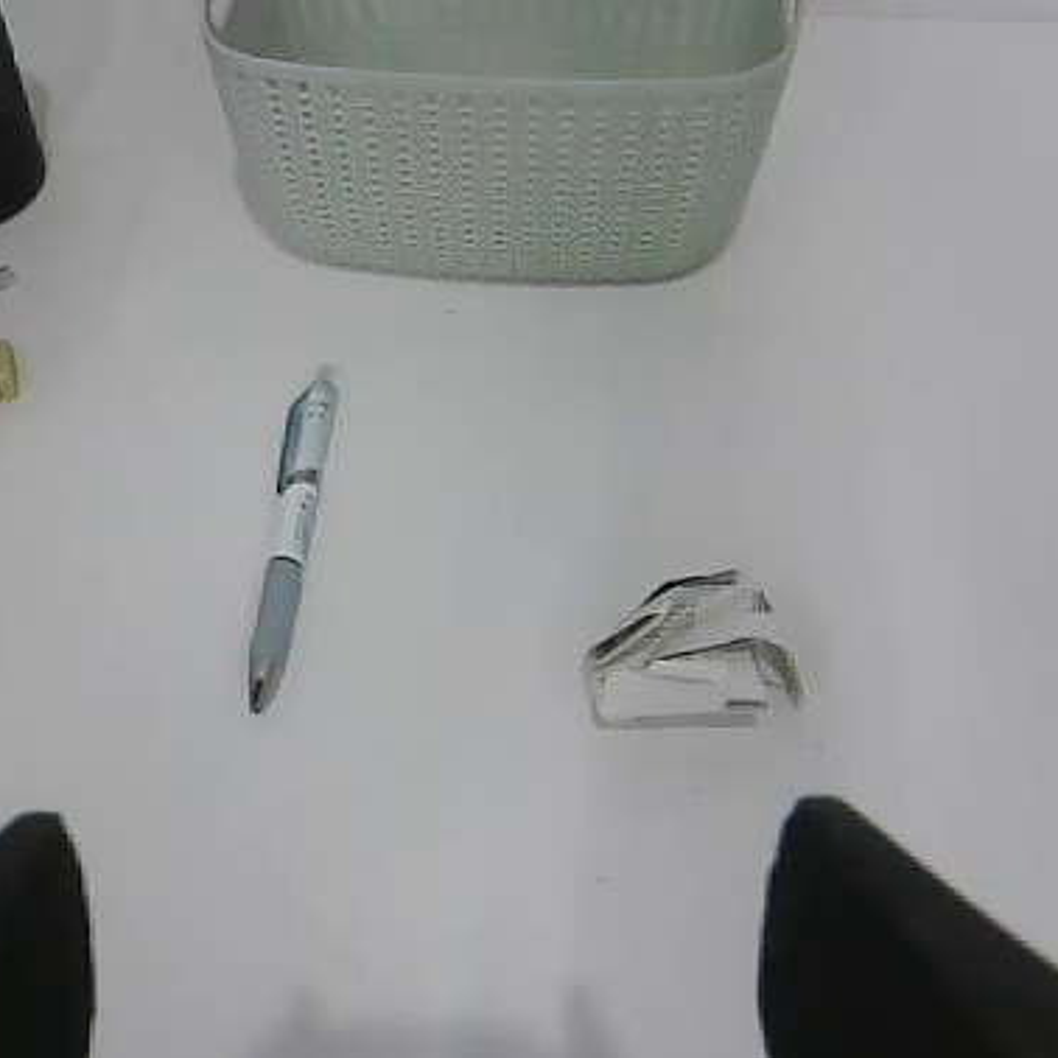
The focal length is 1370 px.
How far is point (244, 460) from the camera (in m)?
0.462
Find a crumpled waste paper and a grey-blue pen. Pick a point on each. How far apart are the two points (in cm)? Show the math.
Crumpled waste paper: pixel (698, 653), depth ≈ 40.4 cm
Grey-blue pen: pixel (286, 541), depth ≈ 42.9 cm
Offset in the image plane ≈ 12.9 cm
Depth offset = 42.9 - 40.4 = 2.5 cm
Straight-line distance = √(offset in the image plane² + depth offset²) = √(12.9² + 2.5²) = 13.1 cm
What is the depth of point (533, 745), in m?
0.390
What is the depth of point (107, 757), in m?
0.392
